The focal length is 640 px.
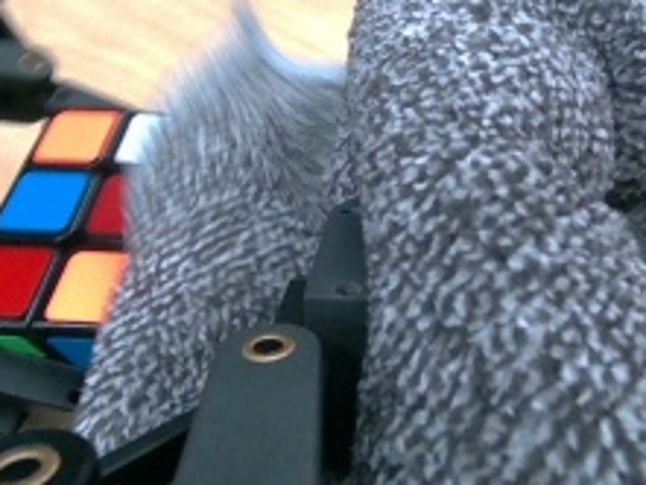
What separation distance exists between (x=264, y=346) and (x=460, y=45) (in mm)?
47

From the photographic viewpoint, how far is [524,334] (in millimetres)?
59

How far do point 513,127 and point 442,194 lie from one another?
13mm

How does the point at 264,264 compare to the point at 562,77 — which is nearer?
the point at 562,77

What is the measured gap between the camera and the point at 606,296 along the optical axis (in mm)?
61

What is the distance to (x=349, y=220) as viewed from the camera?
9.4 centimetres

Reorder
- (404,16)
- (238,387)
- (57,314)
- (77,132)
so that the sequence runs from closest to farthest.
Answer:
(238,387) → (404,16) → (57,314) → (77,132)

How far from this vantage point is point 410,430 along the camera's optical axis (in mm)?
62

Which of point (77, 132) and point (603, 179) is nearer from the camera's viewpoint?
point (603, 179)

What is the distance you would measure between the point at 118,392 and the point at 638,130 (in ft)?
0.277

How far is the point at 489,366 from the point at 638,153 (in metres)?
0.051

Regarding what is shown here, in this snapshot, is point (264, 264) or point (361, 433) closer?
point (361, 433)

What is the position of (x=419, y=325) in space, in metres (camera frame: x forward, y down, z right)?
(0.065, 0.008, 0.010)

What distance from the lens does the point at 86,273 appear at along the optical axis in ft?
0.380

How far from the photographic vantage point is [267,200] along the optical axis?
0.114 m

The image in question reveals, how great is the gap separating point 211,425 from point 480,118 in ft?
0.148

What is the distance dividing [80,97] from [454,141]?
0.364ft

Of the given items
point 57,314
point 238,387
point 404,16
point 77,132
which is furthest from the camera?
point 77,132

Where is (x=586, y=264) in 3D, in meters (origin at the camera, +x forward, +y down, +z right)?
(0.063, 0.002, 0.027)

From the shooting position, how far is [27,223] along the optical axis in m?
0.134

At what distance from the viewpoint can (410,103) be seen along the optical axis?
80mm

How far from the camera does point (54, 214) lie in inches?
5.32

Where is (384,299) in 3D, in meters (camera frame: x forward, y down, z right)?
(0.070, 0.006, 0.007)
